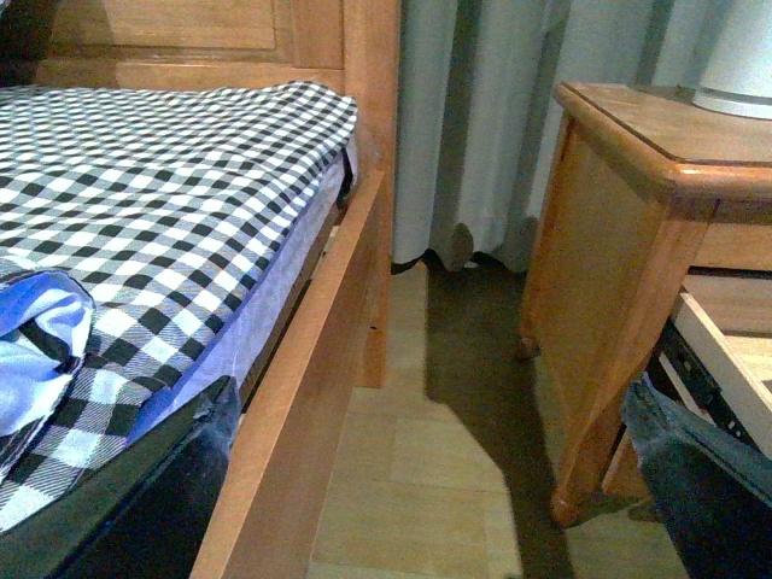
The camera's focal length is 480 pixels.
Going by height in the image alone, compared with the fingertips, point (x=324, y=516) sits lower.
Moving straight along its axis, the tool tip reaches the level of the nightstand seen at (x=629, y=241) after 34.6 cm.
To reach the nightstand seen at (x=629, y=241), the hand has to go right.
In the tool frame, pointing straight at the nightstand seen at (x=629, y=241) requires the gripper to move down.
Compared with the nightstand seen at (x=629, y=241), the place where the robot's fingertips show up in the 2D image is lower.
